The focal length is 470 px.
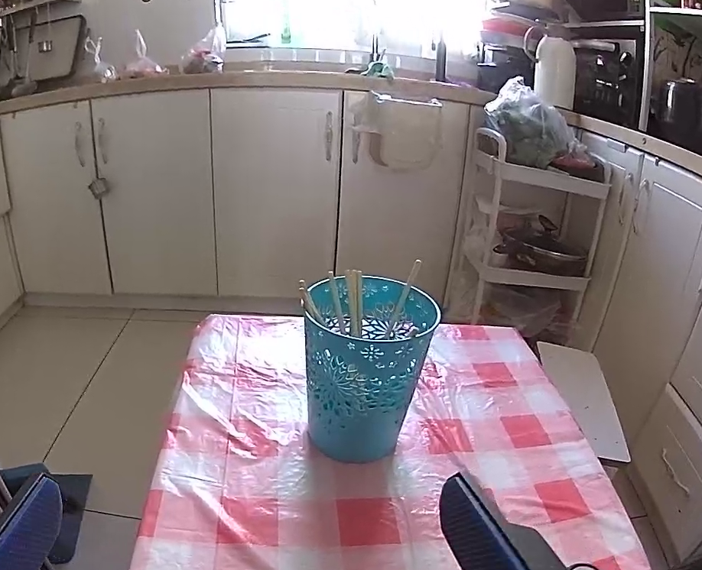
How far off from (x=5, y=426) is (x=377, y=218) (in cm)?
120.4

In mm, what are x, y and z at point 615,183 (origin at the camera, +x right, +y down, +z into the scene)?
(745, -295, 1144)

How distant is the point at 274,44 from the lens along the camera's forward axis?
5.535 feet

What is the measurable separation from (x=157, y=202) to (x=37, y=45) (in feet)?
3.06

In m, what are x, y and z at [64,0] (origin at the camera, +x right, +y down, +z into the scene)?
(-1.047, -1.212, 1.389)

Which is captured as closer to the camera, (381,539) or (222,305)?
(381,539)

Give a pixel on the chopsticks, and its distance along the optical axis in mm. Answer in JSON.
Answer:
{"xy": [355, 303], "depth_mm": 495}

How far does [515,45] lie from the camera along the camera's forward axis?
1.39 meters

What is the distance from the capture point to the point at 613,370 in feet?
3.74

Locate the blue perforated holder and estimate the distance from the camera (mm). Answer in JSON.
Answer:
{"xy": [362, 376], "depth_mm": 409}

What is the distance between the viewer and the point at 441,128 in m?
1.19

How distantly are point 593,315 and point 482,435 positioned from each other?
93.1 centimetres

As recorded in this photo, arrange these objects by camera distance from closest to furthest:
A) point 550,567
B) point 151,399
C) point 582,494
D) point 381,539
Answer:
point 550,567 → point 381,539 → point 582,494 → point 151,399

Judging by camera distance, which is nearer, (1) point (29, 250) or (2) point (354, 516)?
(2) point (354, 516)

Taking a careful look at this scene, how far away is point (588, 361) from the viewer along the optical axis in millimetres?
1012

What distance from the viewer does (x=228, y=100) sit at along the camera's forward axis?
1232mm

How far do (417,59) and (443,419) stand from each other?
161.1 centimetres

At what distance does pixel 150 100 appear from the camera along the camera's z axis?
47.28 inches

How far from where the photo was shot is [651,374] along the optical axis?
38.26 inches
